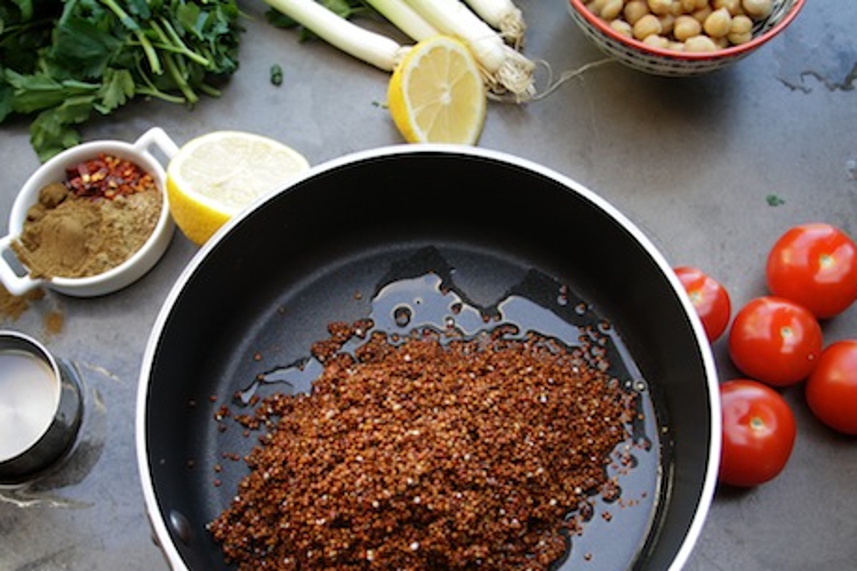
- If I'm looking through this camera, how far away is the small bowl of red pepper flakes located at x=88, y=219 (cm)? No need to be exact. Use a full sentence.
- The small bowl of red pepper flakes located at x=88, y=219 lies at roughly 54 cm from the camera.
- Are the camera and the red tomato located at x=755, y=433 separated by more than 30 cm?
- Yes
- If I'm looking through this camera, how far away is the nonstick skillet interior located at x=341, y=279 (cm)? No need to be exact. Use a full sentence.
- The distance between the lens and the nonstick skillet interior located at x=341, y=279 is 55 cm.
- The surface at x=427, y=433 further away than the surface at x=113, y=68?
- No
